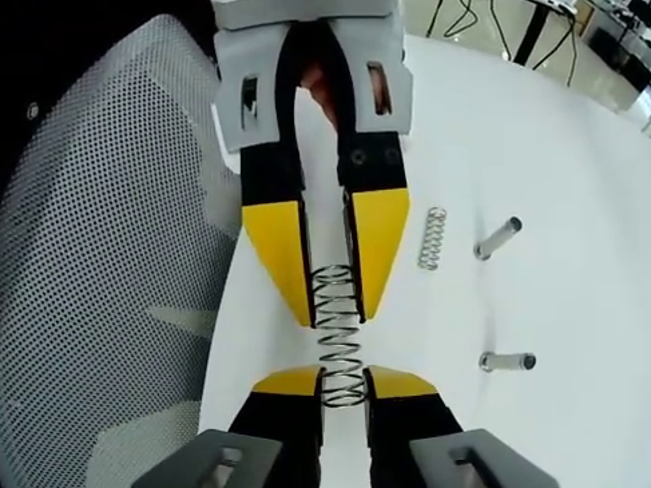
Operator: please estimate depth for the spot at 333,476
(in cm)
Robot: 15.2 cm.
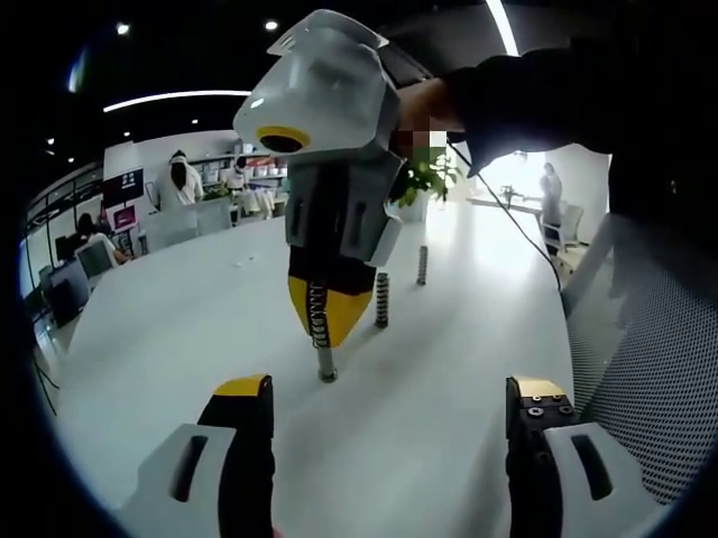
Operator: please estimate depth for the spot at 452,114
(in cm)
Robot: 14.7 cm.
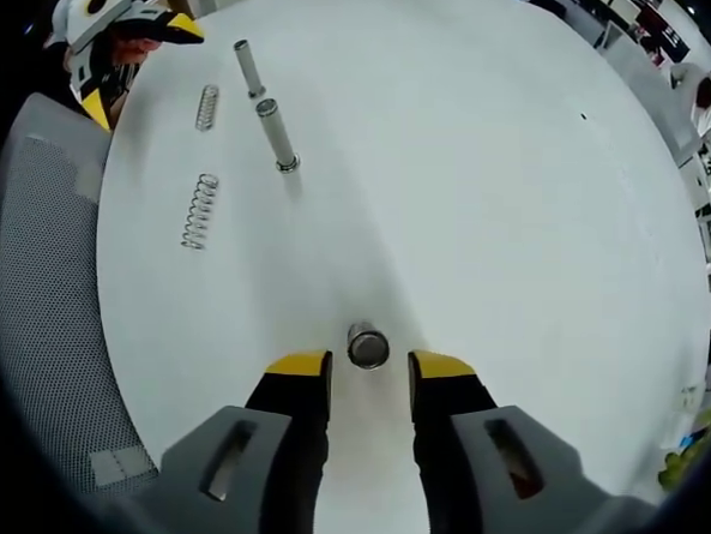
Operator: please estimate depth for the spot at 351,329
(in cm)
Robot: 13.9 cm.
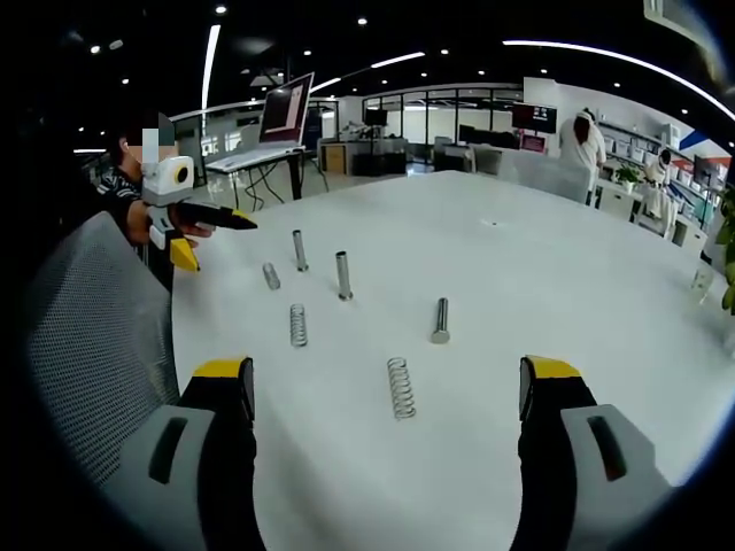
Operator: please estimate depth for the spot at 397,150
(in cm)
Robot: 450.3 cm.
